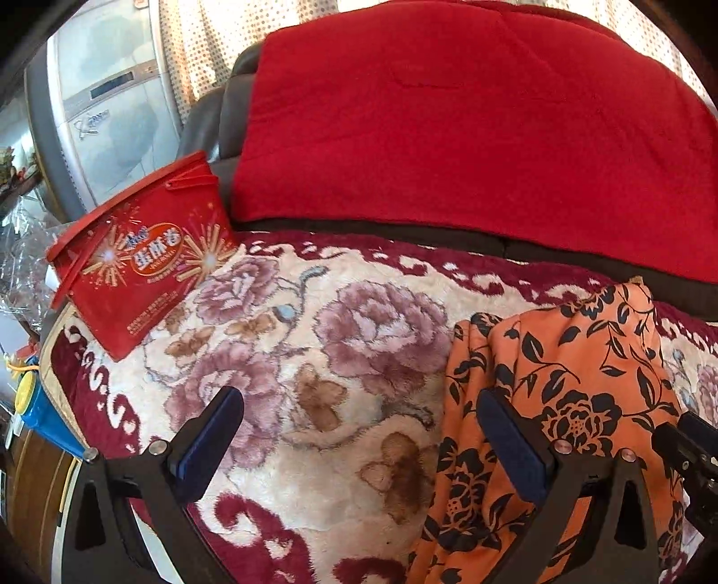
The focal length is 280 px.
greater camera distance (point [221, 175], point [206, 196]): point [221, 175]
distance from camera to point [165, 369]: 26.0 centimetres
range point [231, 249] to point [221, 175]: 22.2 centimetres
depth of point [193, 142]: 67.0 centimetres
camera-nearest of point [231, 249] and point [385, 258]: point [385, 258]
